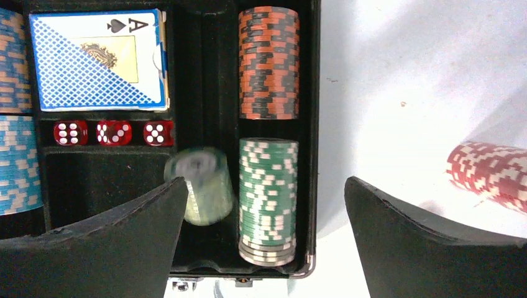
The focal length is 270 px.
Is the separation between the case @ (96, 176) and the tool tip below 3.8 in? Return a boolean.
false
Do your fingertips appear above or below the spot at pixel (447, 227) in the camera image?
above
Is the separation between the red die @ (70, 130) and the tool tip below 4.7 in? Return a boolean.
false
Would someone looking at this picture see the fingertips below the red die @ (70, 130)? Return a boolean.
true
